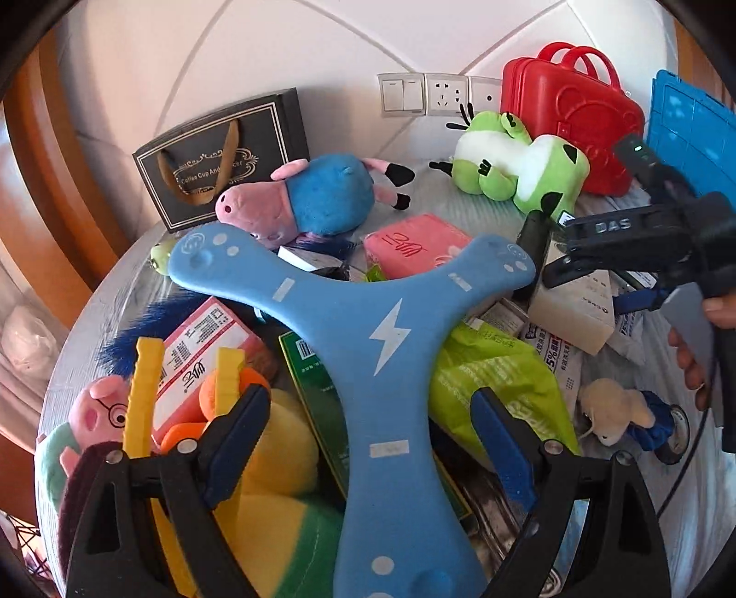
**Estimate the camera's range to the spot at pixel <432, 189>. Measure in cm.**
40.2 centimeters

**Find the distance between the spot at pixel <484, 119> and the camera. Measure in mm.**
328 millimeters

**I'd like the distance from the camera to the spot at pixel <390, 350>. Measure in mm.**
124 millimeters

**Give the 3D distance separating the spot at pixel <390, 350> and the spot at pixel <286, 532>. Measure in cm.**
9.0 centimeters

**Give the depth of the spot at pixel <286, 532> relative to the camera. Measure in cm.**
7.5 centimeters

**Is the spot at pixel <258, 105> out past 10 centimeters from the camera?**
Yes

